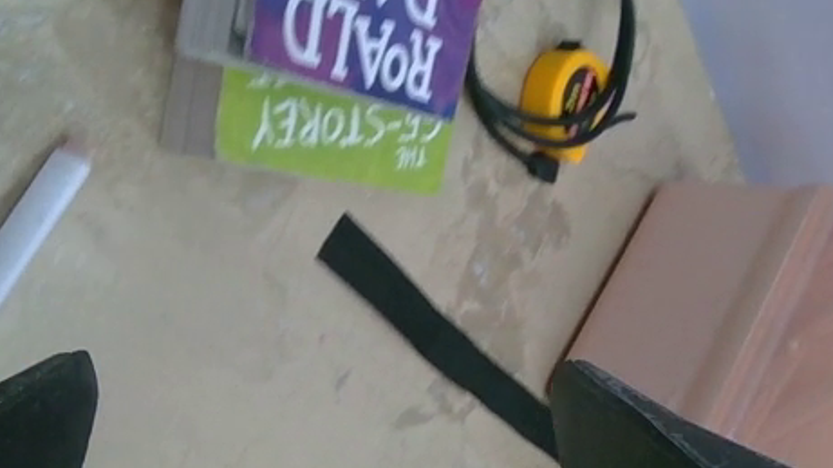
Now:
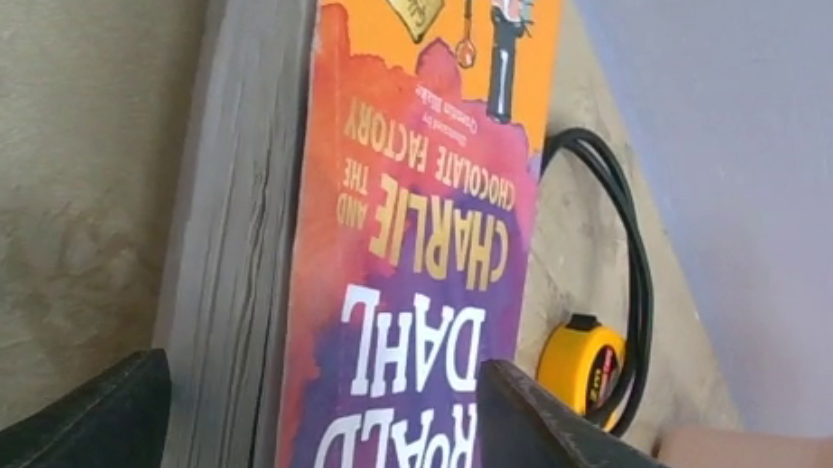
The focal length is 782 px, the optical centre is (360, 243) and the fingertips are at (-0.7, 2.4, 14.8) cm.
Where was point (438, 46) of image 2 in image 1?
out of view
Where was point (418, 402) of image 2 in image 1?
[379, 10]
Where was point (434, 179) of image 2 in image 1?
out of view
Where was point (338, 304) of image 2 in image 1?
out of view
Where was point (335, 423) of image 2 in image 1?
out of view
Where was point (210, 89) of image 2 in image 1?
out of view
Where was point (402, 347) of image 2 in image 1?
out of view
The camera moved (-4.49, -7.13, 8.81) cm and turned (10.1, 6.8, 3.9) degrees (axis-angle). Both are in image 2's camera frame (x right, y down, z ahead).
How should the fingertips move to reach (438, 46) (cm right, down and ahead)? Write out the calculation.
Same point in image 1: out of view, so can't triangulate
Estimated depth ≈ 18.9 cm
Right of the camera = (x - centre x) * depth / focal length = (438 - 360) * 18.9 / 782 = 1.9 cm
Down from the camera = (y - centre y) * depth / focal length = (46 - 243) * 18.9 / 782 = -4.8 cm
From the fingertips = (right, down, depth) - fingertips = (1.9, -4.8, 18.9) - (-0.7, 2.4, 14.8) = (2.6, -7.2, 4.1) cm
Would closing now pinch that exact spot? no
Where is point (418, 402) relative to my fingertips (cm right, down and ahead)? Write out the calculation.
Same point in image 1: (379, 10)
Lens distortion: small
Without the rotation = (379, 10) rotated by (-10.1, -6.8, -3.9) degrees = (276, 156)
Disparity in y = 156 - 402 = -246 px
Pixels from centre = 156 - 243 = -87 px
Depth = (focal length * move down - pixels from centre * move ahead) / disparity = (782 * (-7.13) - (-87) * 8.81) / (-246) = (-5575.66 - (-766.47)) / (-246) = -4809.19 / (-246) = 19.5 cm
Right of the camera = (x - centre x) * depth / focal length = (418 - 360) * 19.5 / 782 = 1.4 cm
Down from the camera = (y - centre y) * depth / focal length = (402 - 243) * 19.5 / 782 = 4.0 cm
From the fingertips = (right, down, depth) - fingertips = (1.4, 4.0, 19.5) - (-0.7, 2.4, 14.8) = (2.1, 1.6, 4.7) cm
Would closing now pinch that exact spot? no
